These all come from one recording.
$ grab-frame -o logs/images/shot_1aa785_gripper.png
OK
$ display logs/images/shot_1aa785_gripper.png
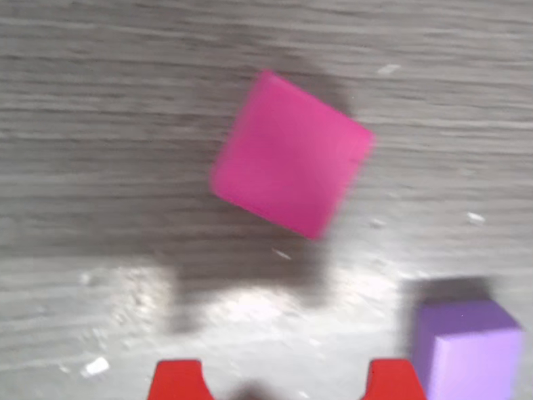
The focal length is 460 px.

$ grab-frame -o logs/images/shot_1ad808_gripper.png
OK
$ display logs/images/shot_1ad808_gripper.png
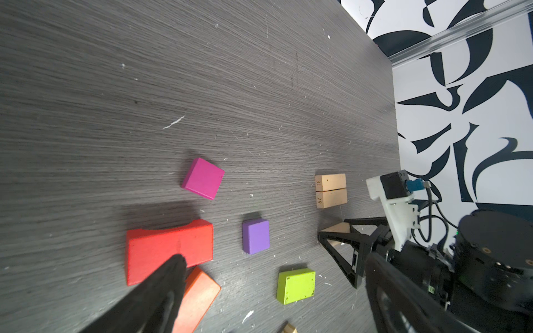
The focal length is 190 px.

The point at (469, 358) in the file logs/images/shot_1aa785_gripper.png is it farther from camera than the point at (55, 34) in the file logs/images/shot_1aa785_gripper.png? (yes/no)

Yes.

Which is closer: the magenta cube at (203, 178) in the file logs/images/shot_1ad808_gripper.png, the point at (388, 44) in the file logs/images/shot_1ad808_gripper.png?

The magenta cube at (203, 178) in the file logs/images/shot_1ad808_gripper.png.

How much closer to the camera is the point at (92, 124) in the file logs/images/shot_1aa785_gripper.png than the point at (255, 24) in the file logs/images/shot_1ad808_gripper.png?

14.9 centimeters.

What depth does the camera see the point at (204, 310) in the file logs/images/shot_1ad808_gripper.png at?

16.8 centimeters.

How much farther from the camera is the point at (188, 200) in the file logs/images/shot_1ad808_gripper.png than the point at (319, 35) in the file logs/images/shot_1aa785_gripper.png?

7.0 centimeters.

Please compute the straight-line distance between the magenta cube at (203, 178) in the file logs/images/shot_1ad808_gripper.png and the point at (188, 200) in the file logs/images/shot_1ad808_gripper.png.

2.6 centimeters.

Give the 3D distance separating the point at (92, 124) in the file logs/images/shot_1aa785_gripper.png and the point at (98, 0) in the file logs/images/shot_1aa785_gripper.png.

2.7 centimeters.

